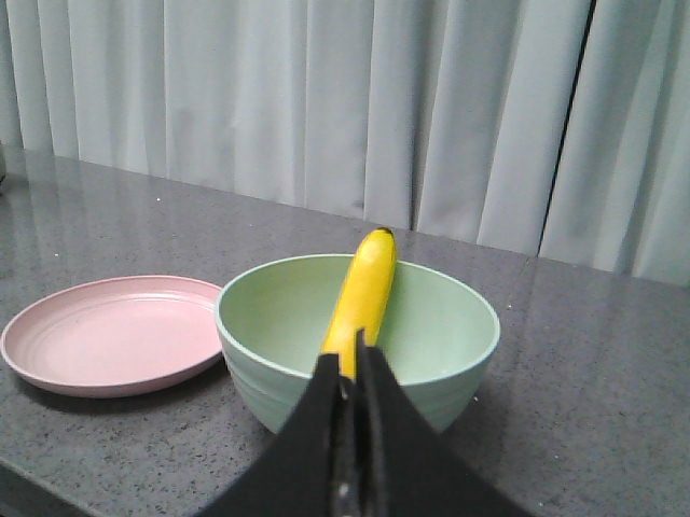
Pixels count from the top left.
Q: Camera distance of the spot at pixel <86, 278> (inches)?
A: 24.1 inches
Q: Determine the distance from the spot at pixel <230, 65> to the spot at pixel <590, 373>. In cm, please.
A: 74.7 centimeters
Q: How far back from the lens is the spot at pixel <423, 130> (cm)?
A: 82.3 centimeters
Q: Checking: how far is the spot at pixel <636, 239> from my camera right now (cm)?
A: 73.7 centimeters
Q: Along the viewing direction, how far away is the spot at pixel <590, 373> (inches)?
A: 19.4 inches
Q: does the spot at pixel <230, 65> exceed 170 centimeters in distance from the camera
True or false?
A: false
